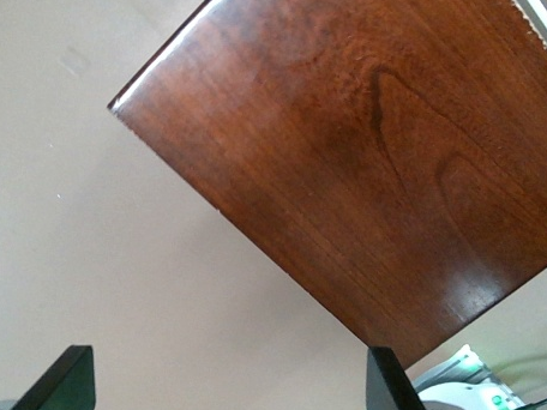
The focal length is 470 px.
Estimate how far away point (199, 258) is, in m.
0.61
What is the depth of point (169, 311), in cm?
63.5
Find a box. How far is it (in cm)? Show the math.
Location: (389, 125)
Edges: (271, 257), (514, 3)
Size in the image = sqrt((514 - 271)^2 + (257 - 3)^2) = 352 px
Real size: about 25.2 cm
Distance from the camera = focal length * real size / size in the image = 470 * 25.2 / 352 = 33.6 cm
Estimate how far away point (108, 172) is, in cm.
56.6
